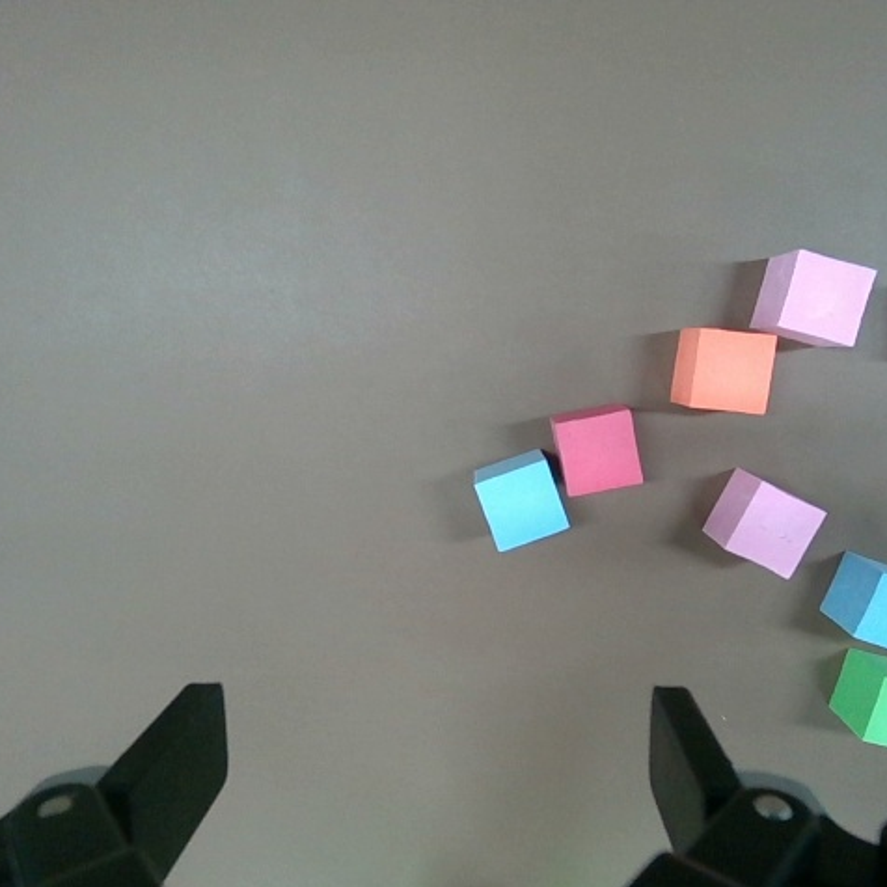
Answer: to be horizontally centred in the photo, the green block at <884, 697> moves left.
Horizontally in the image, the orange block at <723, 368> is, relative to the green block at <884, 697>, to the left.
To place the pink block at <595, 438> at the green block at <884, 697>, the robot would have to move it horizontally to the right in the image.
Measured along the camera's axes, the move that sends the blue block at <517, 489> to where the orange block at <723, 368> is comes to 159 millimeters right, 94 millimeters up and 12 millimeters back.
The displacement taking the blue block at <517, 489> to the purple block at <761, 522>, expressed in the camera's left/right, up/down and forward/back, is 196 millimeters right, 27 millimeters down and 7 millimeters forward.
Toward the green block at <884, 697>, the pink block at <595, 438> must move in the image in this vertical direction: down.
